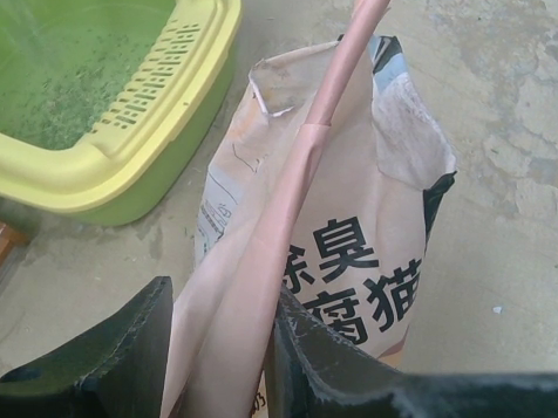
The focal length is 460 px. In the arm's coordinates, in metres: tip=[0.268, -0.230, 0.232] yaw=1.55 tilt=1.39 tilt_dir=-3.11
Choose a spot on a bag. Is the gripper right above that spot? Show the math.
Bag: at (383, 176)
Spot straight below the gripper: (308, 394)
Error right in the image ≈ 0.060 m
Error up in the image ≈ 0.047 m
Image right, in the arm's axes = (cos(yaw), sin(yaw)) = (cos(1.55), sin(1.55)) = (0.021, 1.000)
Image up, in the arm's axes = (-sin(yaw), cos(yaw)) = (-1.000, 0.021)
Move = error right * image right + error up * image up = 0.060 * (0.021, 1.000) + 0.047 * (-1.000, 0.021) = (-0.046, 0.061) m
Goal = tip + move = (0.268, -0.230) + (-0.046, 0.061) = (0.222, -0.169) m
Length of the move = sqrt((-0.046)^2 + 0.061^2) = 0.076 m
Lined up (within 0.02 m)? 0.076 >= 0.02, so no
